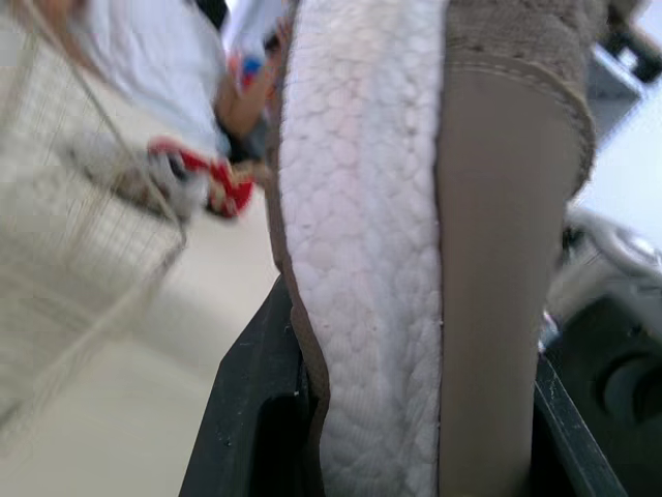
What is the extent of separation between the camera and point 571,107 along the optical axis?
2.24 inches

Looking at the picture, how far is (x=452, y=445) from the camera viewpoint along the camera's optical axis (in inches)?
2.21

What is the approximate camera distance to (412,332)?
2.21 inches

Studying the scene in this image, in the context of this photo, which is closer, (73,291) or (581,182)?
(581,182)

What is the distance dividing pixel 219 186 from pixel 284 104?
0.539 meters

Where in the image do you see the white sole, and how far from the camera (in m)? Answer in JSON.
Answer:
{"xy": [362, 259], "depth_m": 0.056}

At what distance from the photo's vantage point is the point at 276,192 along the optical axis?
0.060m

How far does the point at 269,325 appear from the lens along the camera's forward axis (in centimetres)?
6.9

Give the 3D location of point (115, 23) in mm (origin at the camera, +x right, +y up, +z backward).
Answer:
(-493, 503, -914)

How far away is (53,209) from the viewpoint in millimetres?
386

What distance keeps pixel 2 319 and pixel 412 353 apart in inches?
12.97

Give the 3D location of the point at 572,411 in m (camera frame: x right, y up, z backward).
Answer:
(0.038, -0.026, -0.064)

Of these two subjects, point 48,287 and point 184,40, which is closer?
point 48,287

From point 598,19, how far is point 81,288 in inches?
14.94

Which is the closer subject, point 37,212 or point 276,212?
point 276,212

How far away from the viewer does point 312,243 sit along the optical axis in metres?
0.058

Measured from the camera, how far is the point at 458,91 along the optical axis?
0.056 metres

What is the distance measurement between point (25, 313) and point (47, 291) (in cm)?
2.5
